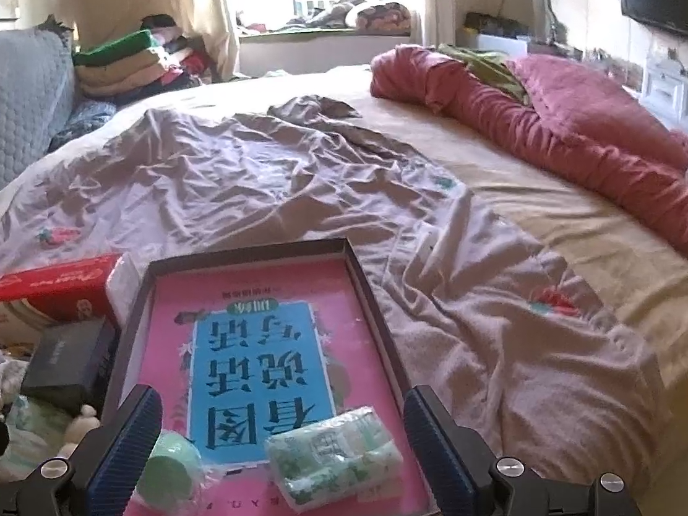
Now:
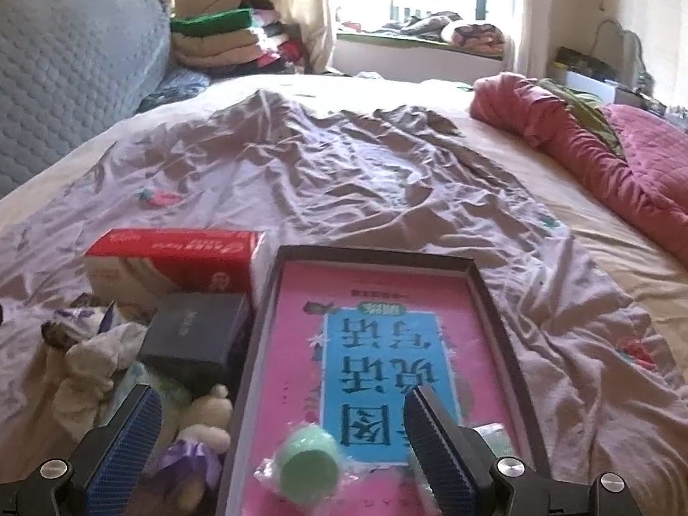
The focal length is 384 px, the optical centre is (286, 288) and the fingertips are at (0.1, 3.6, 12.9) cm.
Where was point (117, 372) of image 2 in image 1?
[5, 406]
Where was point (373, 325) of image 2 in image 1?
[242, 324]
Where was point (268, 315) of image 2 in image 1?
[140, 332]
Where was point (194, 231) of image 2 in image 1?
[64, 265]
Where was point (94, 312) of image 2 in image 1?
out of view
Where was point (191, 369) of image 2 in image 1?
[71, 394]
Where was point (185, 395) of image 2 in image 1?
[65, 419]
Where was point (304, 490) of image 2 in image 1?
[156, 496]
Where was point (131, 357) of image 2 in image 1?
[15, 391]
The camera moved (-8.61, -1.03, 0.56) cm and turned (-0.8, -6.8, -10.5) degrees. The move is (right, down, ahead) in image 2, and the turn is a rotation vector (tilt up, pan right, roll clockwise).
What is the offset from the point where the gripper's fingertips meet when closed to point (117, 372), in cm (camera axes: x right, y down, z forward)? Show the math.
Same point in image 1: (5, 406)
Lens distortion: too large to triangulate
Depth ≈ 26.3 cm
Right of the camera ≈ -12.6 cm
Down from the camera ≈ 6.3 cm
Offset = (right, down, depth) - fingertips = (-12.6, 6.3, 26.3) - (0.1, 3.6, 12.9) = (-12.7, 2.7, 13.4) cm
Between the fingers? no
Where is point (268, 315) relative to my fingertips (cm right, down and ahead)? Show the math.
Same point in image 1: (140, 332)
Lens distortion: too large to triangulate
Depth ≈ 35.3 cm
Right of the camera = (x - centre x) * depth / focal length = (268 - 286) * 35.3 / 384 = -1.7 cm
Down from the camera = (y - centre y) * depth / focal length = (315 - 288) * 35.3 / 384 = 2.5 cm
Offset = (right, down, depth) - fingertips = (-1.7, 2.5, 35.3) - (0.1, 3.6, 12.9) = (-1.8, -1.1, 22.4) cm
Between the fingers? no
